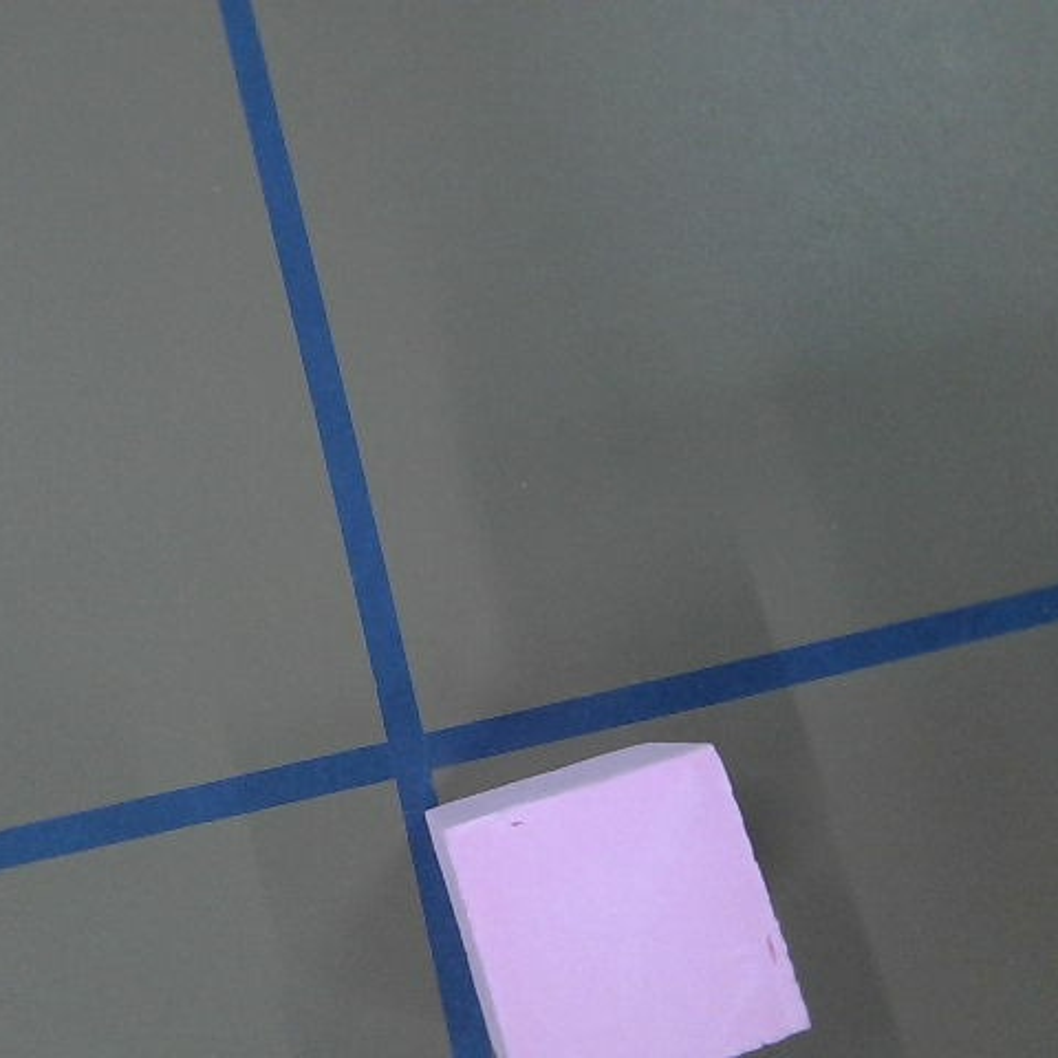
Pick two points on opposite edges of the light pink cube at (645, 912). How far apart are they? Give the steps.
True span ≈ 6.4 cm
Endpoints: (472, 966), (760, 877)
Apparent span = √((760 - 472)² + (966 - 877)²) = 301 px
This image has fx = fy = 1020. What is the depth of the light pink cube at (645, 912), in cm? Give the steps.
Distance from the camera = focal length × true span / apparent span = 1020 × 6.4 / 301 = 21.7 cm
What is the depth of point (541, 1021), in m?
0.212
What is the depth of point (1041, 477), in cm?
30.0
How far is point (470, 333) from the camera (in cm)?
30.4
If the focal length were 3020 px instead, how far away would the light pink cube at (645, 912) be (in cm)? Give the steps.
Distance from the camera = focal length × true span / apparent span = 3020 × 6.4 / 301 = 64.2 cm
